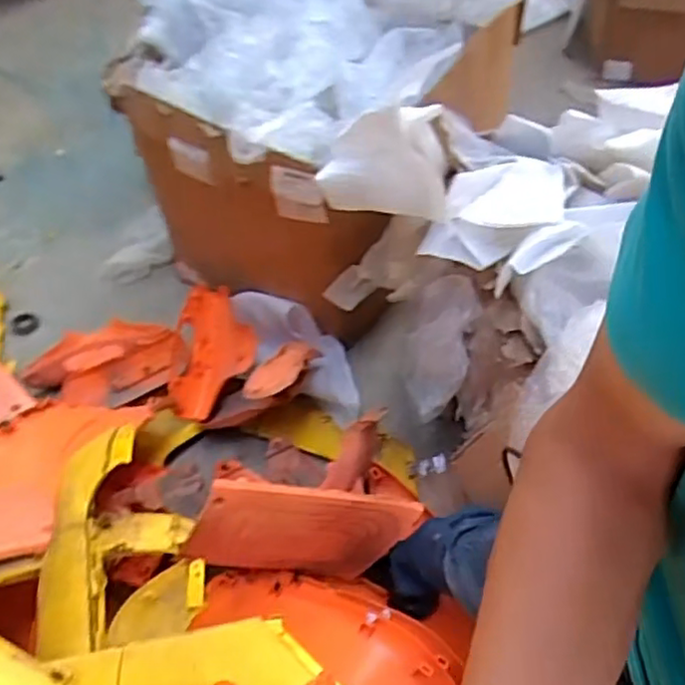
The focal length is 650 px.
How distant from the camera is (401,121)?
100.6cm

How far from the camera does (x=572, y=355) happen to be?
0.777m

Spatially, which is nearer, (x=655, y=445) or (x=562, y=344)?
(x=655, y=445)

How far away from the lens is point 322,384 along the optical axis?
4.746 ft

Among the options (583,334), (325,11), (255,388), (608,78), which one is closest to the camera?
(583,334)

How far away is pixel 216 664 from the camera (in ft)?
2.666

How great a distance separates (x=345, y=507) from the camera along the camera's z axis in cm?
99.7

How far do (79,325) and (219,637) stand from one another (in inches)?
42.82

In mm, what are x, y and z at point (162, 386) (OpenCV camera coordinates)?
(-376, 102, 1458)

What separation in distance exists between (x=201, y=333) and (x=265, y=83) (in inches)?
21.15

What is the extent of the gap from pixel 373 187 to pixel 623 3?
4.946 ft

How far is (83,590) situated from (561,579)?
786 millimetres

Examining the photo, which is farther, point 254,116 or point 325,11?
point 325,11

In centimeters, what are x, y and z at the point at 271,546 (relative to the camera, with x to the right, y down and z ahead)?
(-11.2, 33.5, 106.1)

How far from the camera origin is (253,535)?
1.035 metres

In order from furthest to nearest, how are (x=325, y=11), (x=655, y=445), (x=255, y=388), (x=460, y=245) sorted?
(x=325, y=11) → (x=255, y=388) → (x=460, y=245) → (x=655, y=445)

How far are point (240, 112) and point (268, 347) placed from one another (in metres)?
0.495

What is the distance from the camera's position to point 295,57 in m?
1.336

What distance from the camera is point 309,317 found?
4.757ft

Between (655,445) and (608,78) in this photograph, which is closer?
(655,445)

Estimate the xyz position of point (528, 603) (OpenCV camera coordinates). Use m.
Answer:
(0.089, 0.125, 0.293)

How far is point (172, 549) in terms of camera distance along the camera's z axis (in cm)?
104.6

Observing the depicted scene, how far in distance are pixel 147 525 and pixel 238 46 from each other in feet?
2.937
